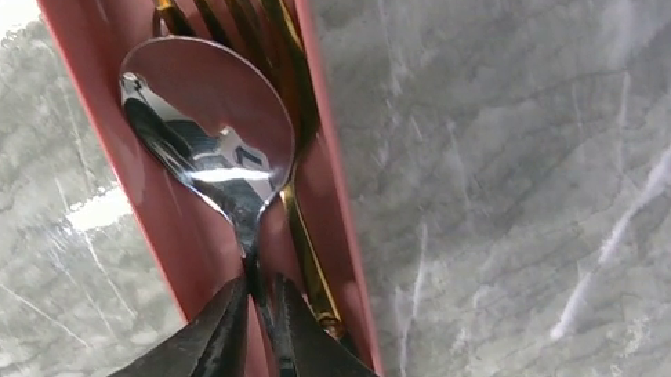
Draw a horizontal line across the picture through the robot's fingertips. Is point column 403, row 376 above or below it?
below
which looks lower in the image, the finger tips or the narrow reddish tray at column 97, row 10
the finger tips
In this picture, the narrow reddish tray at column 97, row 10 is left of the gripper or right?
left
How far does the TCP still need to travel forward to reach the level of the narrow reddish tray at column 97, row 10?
2.2 centimetres
